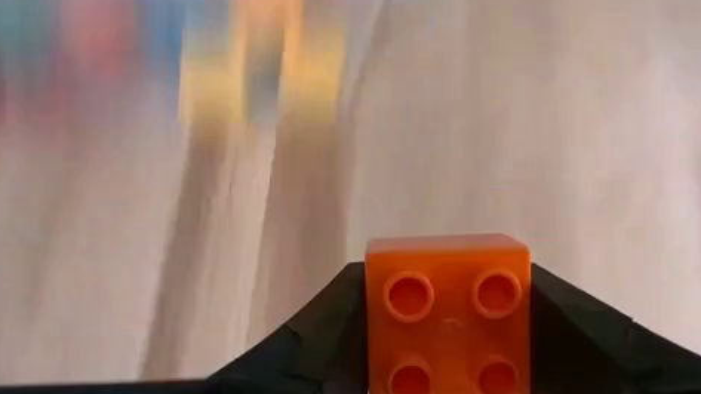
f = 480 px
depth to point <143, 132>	25.6 cm
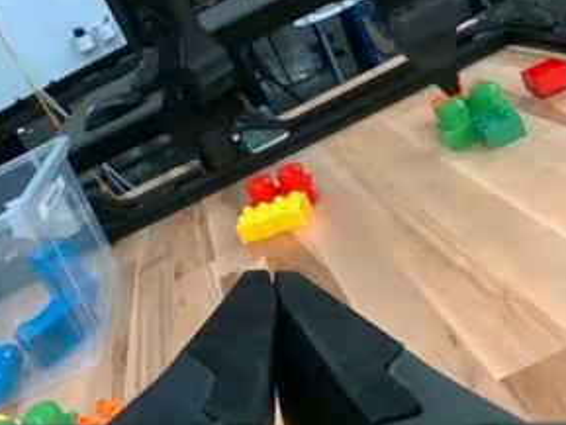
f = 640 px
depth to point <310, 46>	335.3 cm
